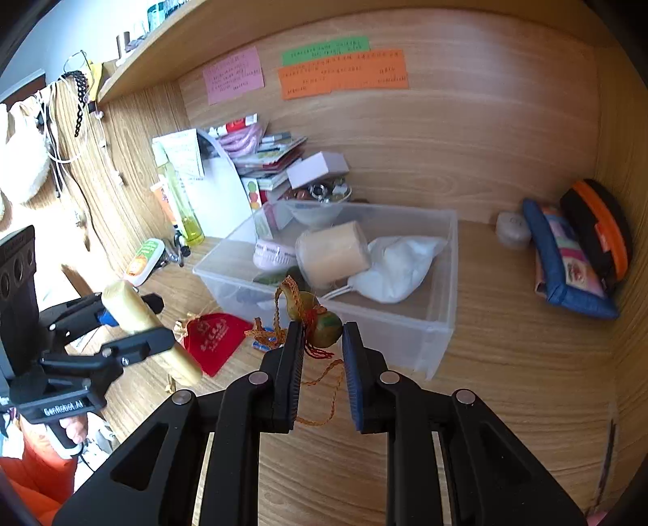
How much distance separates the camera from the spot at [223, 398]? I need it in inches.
2.6 inches

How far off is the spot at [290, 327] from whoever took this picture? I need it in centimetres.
10.8 centimetres

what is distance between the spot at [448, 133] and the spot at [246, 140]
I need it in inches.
12.1 inches

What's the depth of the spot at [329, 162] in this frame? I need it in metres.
0.347 metres

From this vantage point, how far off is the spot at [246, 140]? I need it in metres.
0.342 metres

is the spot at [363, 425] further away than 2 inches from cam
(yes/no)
yes

